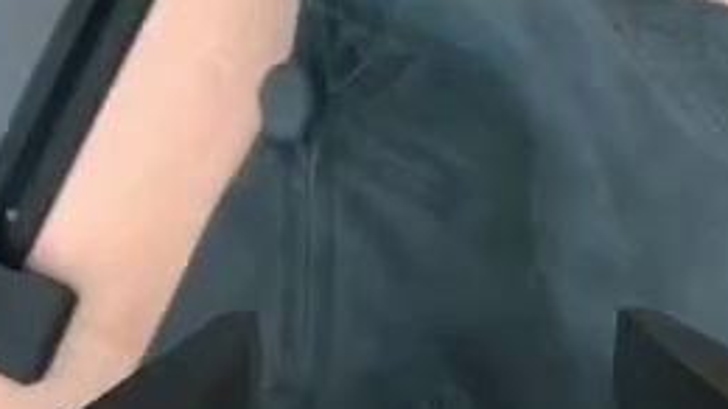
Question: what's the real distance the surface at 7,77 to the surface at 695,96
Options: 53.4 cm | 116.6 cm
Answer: 116.6 cm

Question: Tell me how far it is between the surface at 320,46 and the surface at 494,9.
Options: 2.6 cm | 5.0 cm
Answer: 5.0 cm

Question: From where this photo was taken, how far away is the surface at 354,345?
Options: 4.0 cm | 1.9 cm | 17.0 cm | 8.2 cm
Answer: 17.0 cm

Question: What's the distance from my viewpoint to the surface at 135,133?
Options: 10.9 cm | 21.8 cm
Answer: 21.8 cm

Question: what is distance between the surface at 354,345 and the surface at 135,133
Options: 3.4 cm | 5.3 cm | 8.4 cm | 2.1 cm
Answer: 8.4 cm

